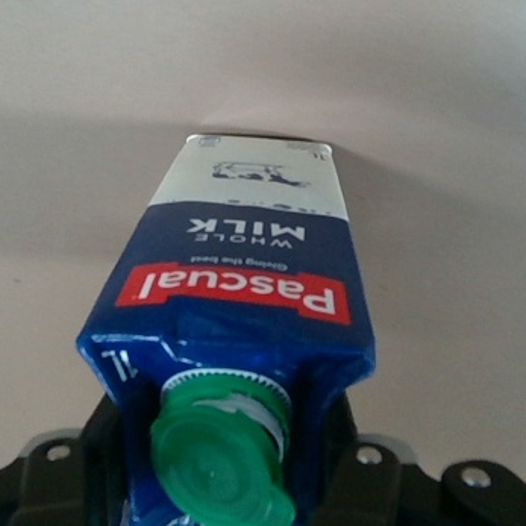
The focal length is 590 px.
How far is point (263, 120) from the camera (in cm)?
31.1
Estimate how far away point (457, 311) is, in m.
0.350
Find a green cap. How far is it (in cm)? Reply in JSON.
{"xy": [222, 425], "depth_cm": 11.3}
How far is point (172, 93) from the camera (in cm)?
30.7
